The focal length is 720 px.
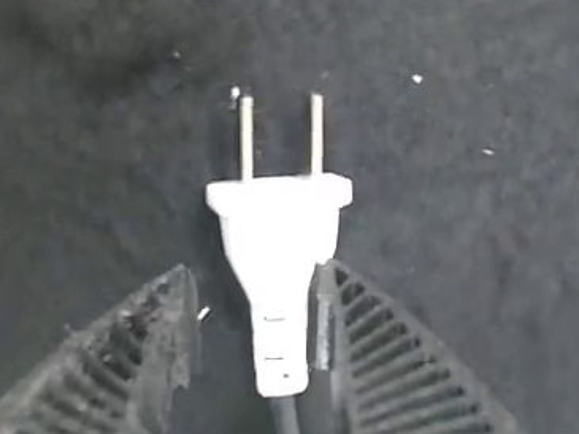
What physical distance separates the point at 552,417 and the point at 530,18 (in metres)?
0.078

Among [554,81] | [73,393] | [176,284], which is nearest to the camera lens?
[73,393]

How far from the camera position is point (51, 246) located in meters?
0.126

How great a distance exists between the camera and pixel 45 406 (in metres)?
0.092

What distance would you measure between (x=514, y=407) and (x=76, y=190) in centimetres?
9.3

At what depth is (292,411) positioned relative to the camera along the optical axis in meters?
0.136

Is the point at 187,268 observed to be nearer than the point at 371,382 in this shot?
No

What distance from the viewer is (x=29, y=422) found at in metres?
0.089

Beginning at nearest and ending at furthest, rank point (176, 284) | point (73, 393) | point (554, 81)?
point (73, 393), point (176, 284), point (554, 81)

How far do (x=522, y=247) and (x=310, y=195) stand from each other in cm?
4.7

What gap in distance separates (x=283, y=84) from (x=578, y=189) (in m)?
0.061

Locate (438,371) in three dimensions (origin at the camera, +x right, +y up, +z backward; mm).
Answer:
(20, -21, -100)

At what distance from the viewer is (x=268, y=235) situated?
0.398 ft

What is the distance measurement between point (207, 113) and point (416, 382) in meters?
0.060

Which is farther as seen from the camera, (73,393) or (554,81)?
(554,81)

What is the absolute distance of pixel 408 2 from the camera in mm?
134

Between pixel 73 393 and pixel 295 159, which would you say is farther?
pixel 295 159

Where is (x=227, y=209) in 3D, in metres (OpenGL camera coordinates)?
(-0.011, 0.001, -0.123)

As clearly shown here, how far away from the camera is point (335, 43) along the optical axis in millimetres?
132

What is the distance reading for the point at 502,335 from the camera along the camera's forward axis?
14.2cm

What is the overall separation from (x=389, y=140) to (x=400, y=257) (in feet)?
0.073

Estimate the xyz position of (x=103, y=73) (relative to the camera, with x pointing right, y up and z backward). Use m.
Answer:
(-0.033, 0.025, -0.126)

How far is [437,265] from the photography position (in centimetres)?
13.9
